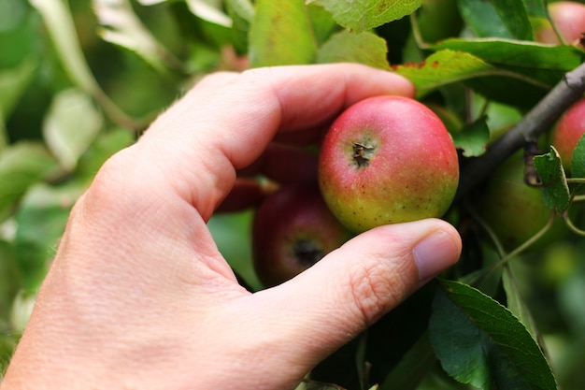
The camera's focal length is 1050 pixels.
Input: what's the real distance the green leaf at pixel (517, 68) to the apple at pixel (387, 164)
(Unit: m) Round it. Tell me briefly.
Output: About 0.07 metres.
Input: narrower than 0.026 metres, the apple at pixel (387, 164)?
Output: nope
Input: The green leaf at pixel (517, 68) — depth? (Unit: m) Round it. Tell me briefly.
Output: Close to 0.36 metres.
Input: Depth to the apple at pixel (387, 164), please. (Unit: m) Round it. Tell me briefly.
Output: 0.34 metres or so.
